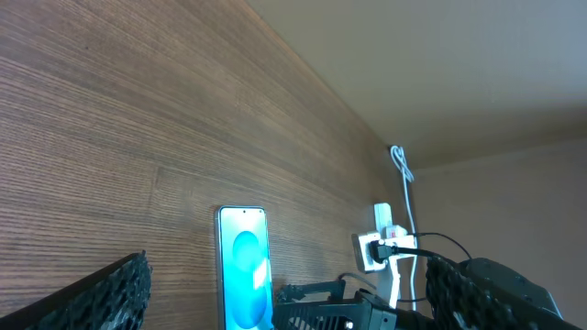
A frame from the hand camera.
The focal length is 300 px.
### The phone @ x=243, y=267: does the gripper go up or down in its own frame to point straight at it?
down

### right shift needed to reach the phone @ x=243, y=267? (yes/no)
no

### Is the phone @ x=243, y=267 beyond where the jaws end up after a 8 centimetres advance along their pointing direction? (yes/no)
yes

